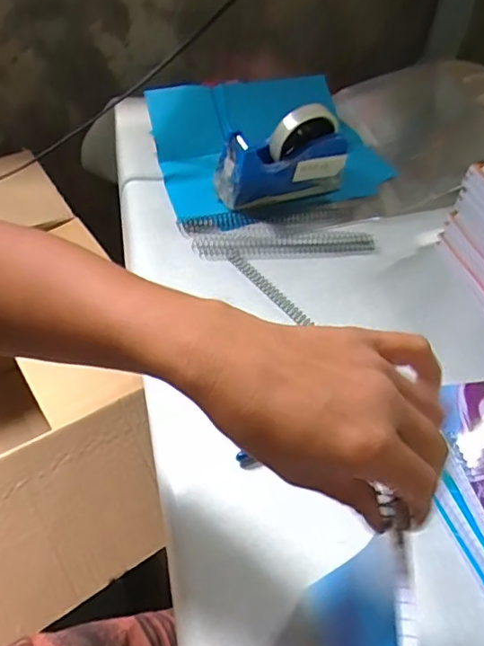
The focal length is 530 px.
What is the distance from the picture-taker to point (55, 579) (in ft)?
1.741

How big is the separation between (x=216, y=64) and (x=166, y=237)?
1.519 feet

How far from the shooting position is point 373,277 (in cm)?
58.6

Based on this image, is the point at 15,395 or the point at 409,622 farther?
the point at 15,395

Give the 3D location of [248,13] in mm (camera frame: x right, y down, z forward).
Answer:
(10, -487, 824)

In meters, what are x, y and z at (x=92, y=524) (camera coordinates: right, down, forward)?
(-0.157, 0.212, 0.562)

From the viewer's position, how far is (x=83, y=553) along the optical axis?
550mm

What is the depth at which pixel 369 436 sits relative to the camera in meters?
0.212

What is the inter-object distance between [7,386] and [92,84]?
53.4 cm

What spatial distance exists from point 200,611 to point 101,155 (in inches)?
30.56

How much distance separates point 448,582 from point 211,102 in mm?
611

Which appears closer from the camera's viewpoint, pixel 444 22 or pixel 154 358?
pixel 154 358

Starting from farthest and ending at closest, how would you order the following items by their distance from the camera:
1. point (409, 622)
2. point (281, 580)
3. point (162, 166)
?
point (162, 166), point (281, 580), point (409, 622)

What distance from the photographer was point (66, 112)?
0.913 m

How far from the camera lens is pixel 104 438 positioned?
22.87 inches

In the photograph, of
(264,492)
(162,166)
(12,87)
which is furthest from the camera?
(12,87)

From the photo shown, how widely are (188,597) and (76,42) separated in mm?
846

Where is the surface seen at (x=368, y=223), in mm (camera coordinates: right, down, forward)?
(158, -125, 656)

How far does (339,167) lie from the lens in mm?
667

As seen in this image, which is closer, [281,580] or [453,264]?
[281,580]

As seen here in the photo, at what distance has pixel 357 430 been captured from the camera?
212 millimetres

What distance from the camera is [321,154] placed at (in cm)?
64.1

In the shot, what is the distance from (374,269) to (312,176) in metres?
0.155
